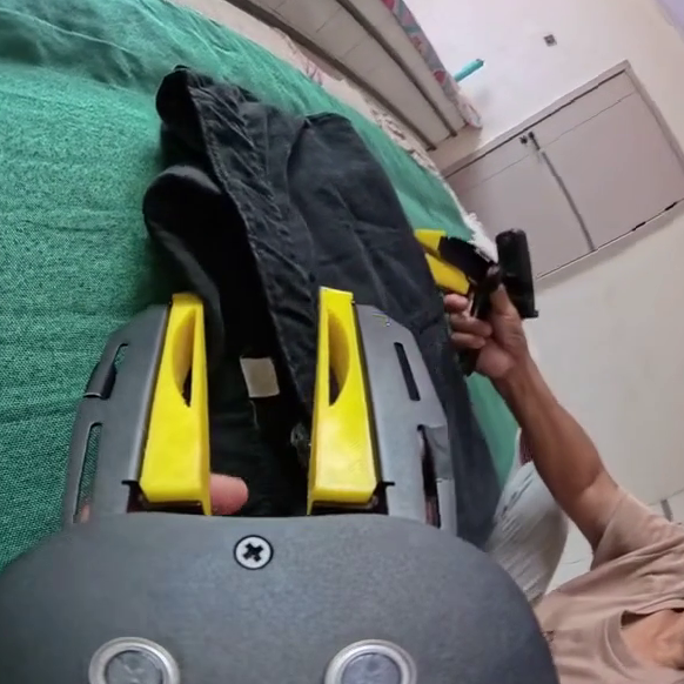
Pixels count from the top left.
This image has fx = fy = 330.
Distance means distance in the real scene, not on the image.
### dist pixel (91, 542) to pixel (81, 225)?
approximately 185 mm

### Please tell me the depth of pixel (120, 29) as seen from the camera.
approximately 184 mm

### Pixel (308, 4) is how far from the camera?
approximately 895 mm

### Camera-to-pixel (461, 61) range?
approximately 2196 mm

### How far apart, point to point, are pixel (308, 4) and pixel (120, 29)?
approximately 1264 mm

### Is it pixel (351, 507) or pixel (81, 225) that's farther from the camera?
pixel (81, 225)

